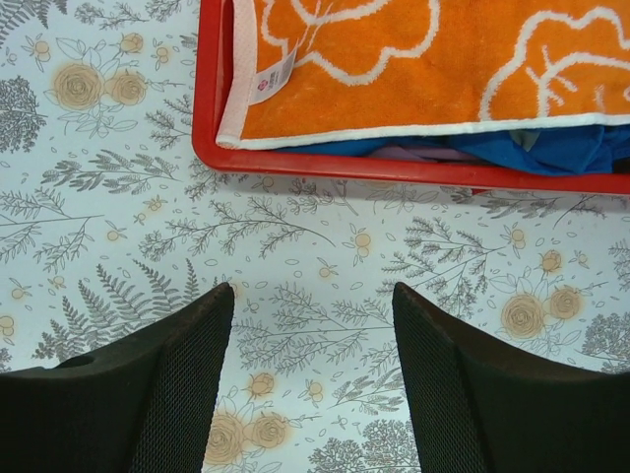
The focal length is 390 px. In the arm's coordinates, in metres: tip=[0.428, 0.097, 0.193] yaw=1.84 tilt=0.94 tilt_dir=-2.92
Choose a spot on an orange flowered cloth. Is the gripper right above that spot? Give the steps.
Orange flowered cloth: pixel (386, 68)
Where the gripper would land: (301, 278)
Error right in the picture: about 0.050 m
Error up in the picture: about 0.132 m
Picture right, in the arm's axes = (cos(yaw), sin(yaw)) = (cos(1.84), sin(1.84)) = (-0.266, 0.964)
Picture up, in the arm's axes = (-sin(yaw), cos(yaw)) = (-0.964, -0.266)
Move = error right * picture right + error up * picture up = 0.050 * (-0.266, 0.964) + 0.132 * (-0.964, -0.266) = (-0.141, 0.013) m
New position = tip + move = (0.428, 0.097) + (-0.141, 0.013) = (0.287, 0.110) m
Length of the move = sqrt((-0.141)^2 + 0.013^2) = 0.142 m
Lined up (within 0.02 m)? 0.142 >= 0.02, so no
